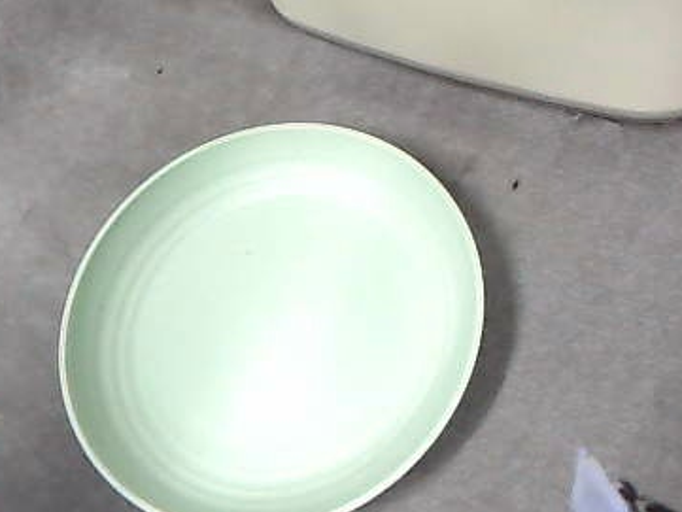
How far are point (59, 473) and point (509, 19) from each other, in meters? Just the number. 0.286
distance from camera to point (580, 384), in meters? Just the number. 0.357
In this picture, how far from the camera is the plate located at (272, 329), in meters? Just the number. 0.392
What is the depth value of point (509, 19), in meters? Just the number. 0.366
